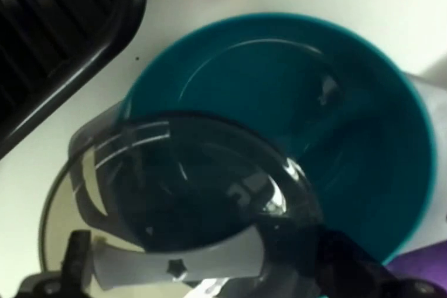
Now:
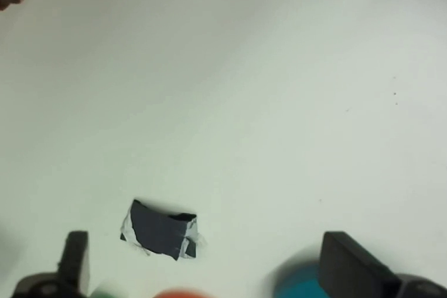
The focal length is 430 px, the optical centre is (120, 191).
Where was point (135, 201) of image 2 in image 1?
out of view
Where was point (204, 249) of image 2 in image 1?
out of view
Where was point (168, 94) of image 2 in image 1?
out of view
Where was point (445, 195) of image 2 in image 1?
out of view
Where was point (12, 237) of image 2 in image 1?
out of view
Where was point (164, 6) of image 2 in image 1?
hidden
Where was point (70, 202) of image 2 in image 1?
out of view
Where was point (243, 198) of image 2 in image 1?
out of view
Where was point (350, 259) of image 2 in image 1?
on the gripper
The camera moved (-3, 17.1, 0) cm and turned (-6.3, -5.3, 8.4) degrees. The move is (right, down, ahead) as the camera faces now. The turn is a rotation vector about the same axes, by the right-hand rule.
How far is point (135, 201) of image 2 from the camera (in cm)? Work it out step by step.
Match in image 1: out of view, so can't triangulate
Depth ≈ 40.2 cm
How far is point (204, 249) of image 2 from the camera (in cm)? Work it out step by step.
Match in image 1: out of view, so can't triangulate
Depth ≈ 40.5 cm
